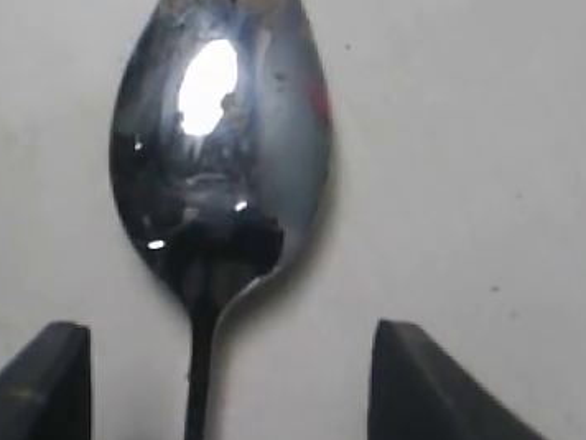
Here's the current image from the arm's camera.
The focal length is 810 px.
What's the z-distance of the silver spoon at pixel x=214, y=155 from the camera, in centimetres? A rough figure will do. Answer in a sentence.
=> Its depth is about 14 centimeters.
